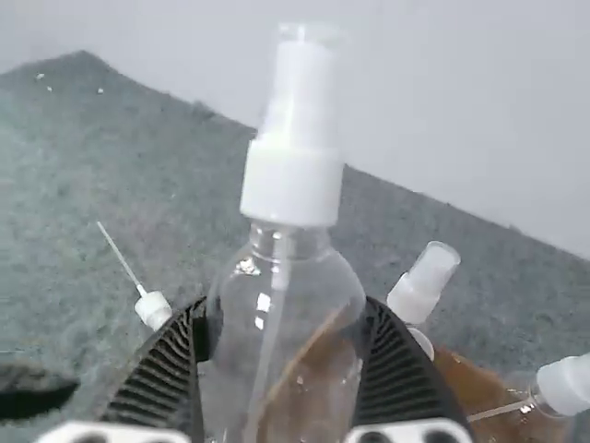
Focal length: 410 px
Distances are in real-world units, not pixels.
[INFO] d(the spot at pixel (452, 308), the spot at pixel (212, 134)): 16.0 inches
[INFO] distance camera to the spot at pixel (268, 394): 4.5 inches
[INFO] distance from the spot at pixel (544, 329) to the spot at pixel (451, 194): 8.3 inches
[INFO] the spot at pixel (544, 329) depth from viewpoint: 17.1 inches
[INFO] distance from the spot at pixel (268, 394) to the spot at pixel (485, 135): 18.9 inches
[INFO] the spot at pixel (485, 135) camera range: 19.9 inches
[INFO] depth of the spot at pixel (452, 308): 17.7 inches
